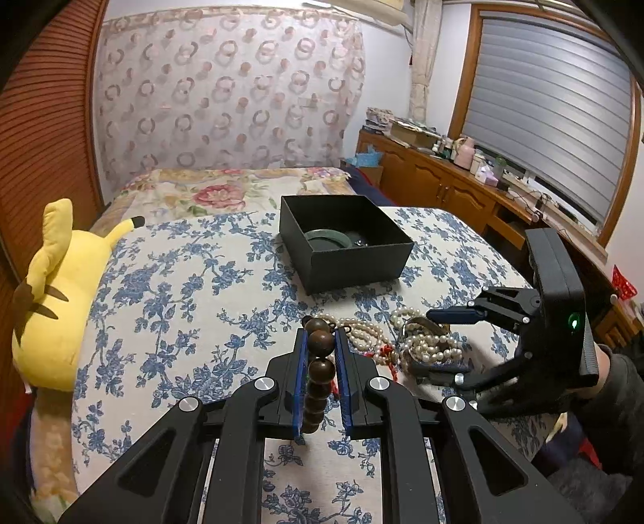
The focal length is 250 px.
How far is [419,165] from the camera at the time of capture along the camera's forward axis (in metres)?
1.582

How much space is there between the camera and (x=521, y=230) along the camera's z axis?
3.389ft

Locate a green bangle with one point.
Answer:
[328, 239]

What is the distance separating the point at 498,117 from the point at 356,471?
217.0 cm

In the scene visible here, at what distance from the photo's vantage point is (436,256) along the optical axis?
36.9cm

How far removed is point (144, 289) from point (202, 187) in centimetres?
107.6

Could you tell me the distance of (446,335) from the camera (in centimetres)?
23.4

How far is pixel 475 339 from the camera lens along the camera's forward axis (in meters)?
0.247

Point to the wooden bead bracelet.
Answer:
(320, 363)

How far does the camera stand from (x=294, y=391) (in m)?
0.078

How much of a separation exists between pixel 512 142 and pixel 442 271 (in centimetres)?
177.2

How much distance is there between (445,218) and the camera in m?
0.503

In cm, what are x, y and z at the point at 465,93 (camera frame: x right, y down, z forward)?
(118.9, -148.8, 137.0)

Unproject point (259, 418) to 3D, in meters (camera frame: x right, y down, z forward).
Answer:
(-0.019, 0.045, 0.066)

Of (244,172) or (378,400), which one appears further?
(244,172)

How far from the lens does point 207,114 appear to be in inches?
59.24

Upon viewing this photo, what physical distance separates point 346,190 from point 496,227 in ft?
2.925

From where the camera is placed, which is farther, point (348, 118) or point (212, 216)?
point (348, 118)

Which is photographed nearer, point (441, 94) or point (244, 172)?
point (244, 172)
